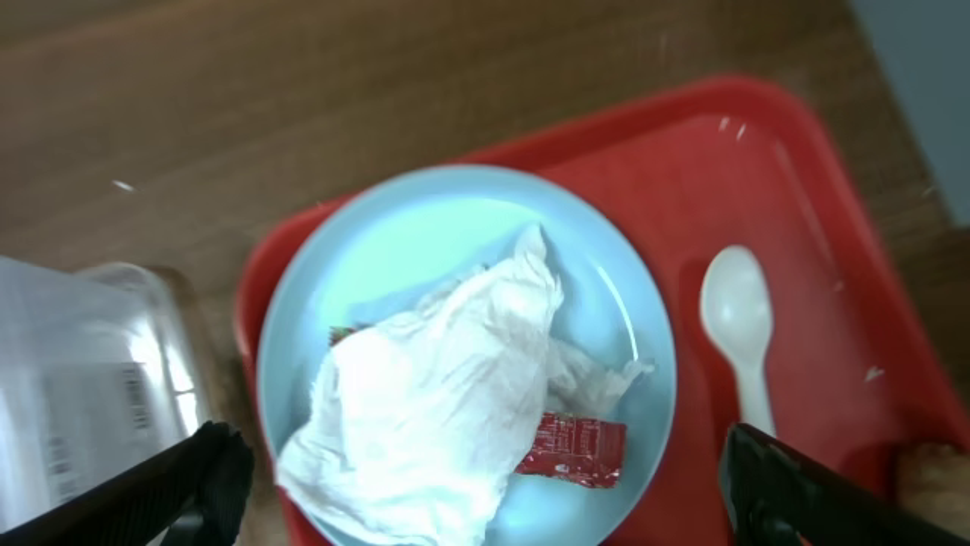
The horizontal direction the crumpled white tissue must move in the image to reach the red wrapper is right.
For the plate at (x=455, y=243) versus the red wrapper in the camera frame, the vertical direction is up.
The sideways direction that takes the gripper away from the plate at (x=455, y=243) is right.
The answer for where the plate at (x=455, y=243) is vertically in the image relative to the crumpled white tissue is up.
